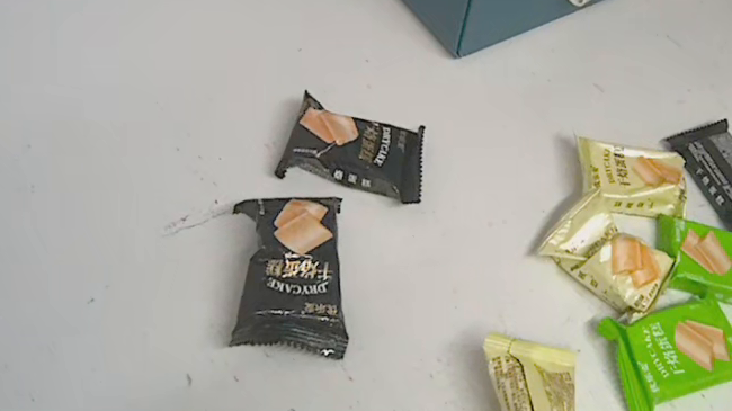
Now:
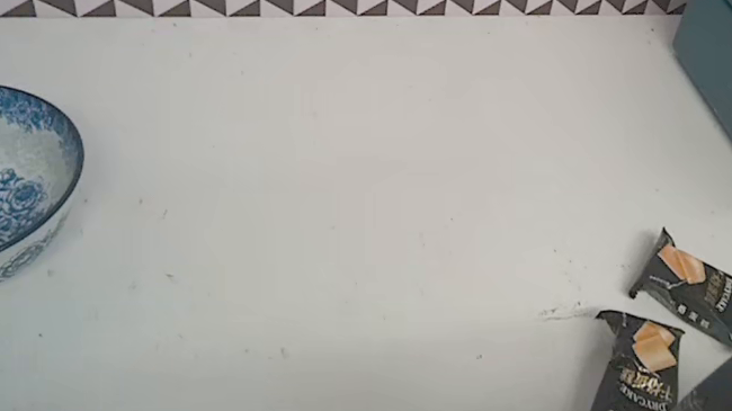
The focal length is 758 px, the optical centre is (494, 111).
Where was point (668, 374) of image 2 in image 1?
[324, 251]
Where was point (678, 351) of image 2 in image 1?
[336, 222]
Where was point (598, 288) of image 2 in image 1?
[239, 178]
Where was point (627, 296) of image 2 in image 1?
[275, 177]
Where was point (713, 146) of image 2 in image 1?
out of view
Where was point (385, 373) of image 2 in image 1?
out of view
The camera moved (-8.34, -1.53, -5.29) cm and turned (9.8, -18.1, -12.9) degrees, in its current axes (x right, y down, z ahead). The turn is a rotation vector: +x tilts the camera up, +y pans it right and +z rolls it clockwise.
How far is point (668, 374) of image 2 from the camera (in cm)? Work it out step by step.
Match in image 1: (324, 251)
Lens distortion: small, but non-square pixels can throw off triangulation
Depth ≈ 42.5 cm
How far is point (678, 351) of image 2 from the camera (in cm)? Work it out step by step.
Match in image 1: (336, 222)
Lens distortion: small, but non-square pixels can throw off triangulation
Depth ≈ 43.9 cm
